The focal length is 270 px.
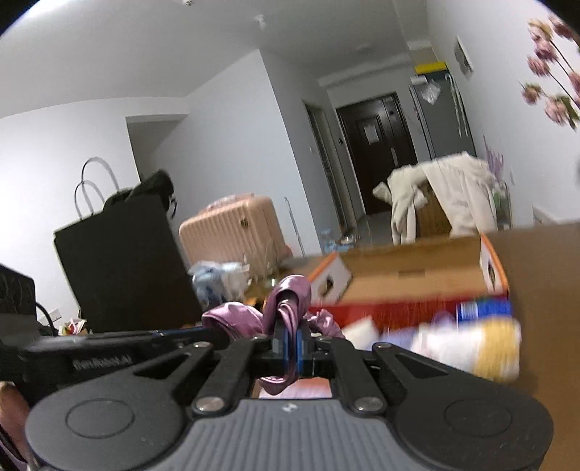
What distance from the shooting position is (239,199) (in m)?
0.800

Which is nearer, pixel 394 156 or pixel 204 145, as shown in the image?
pixel 204 145

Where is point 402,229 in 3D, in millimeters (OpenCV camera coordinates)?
(517, -152, 1178)

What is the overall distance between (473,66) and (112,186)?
3.471m

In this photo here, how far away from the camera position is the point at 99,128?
6.895ft

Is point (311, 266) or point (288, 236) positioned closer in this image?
point (311, 266)

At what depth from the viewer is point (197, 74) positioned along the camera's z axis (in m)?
2.597

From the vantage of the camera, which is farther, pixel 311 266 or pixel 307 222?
pixel 307 222

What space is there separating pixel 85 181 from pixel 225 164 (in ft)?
5.767

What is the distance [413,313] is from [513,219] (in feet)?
6.351

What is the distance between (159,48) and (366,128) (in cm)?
364.7

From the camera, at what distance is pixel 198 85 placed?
2.908 metres

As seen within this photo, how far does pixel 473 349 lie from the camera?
191 mm

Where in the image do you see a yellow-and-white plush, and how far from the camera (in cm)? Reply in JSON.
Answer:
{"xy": [479, 348], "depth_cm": 18.8}

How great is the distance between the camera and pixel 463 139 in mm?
2317

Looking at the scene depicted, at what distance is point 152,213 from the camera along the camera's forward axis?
0.516m

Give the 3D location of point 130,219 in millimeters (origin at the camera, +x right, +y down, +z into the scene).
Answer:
(-327, -85, 474)

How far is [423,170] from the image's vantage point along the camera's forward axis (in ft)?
3.583
